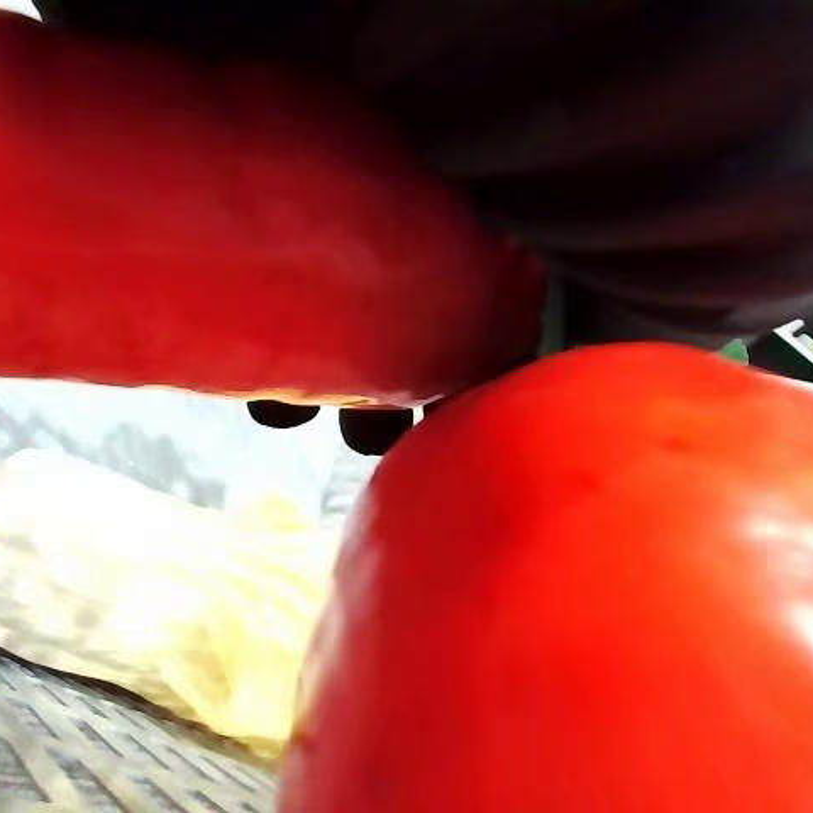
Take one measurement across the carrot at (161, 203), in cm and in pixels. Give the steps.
Physical size: about 3.7 cm
Edges: (150, 383), (170, 60)
Apparent size = sqrt((170 - 150)^2 + (383 - 60)^2) = 324 px
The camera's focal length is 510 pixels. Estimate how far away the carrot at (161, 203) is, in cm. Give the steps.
Distance = focal length * physical size / apparent size = 510 * 3.7 / 324 = 5.8 cm
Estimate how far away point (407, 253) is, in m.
0.07
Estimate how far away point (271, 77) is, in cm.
6.0
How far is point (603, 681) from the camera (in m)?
0.04
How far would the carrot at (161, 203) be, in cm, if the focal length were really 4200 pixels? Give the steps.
Distance = focal length * physical size / apparent size = 4200 * 3.7 / 324 = 48.0 cm
